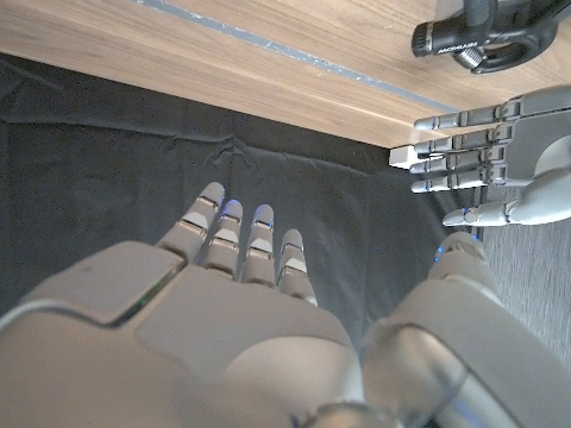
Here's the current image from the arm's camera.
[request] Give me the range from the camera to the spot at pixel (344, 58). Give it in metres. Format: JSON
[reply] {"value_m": 0.375}
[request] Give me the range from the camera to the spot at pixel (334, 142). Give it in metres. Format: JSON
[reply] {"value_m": 0.705}
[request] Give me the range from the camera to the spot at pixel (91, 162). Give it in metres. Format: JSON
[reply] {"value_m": 0.497}
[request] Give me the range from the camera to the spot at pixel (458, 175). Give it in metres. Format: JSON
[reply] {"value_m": 0.339}
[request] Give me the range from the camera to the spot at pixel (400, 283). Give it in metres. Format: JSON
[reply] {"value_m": 0.771}
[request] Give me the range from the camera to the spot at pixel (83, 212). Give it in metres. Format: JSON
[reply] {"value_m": 0.494}
